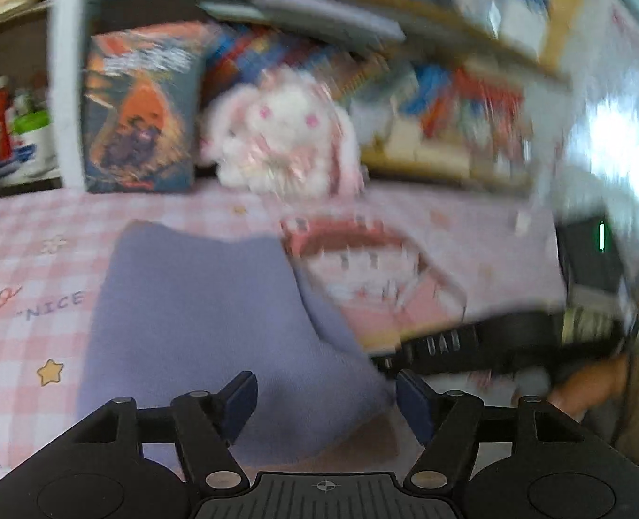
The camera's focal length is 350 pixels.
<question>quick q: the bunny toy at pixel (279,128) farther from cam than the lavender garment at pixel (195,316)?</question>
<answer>yes</answer>
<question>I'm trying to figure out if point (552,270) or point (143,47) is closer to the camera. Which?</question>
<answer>I'd say point (143,47).</answer>
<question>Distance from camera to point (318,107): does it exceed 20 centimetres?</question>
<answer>yes</answer>
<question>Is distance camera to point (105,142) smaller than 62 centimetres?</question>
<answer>yes</answer>
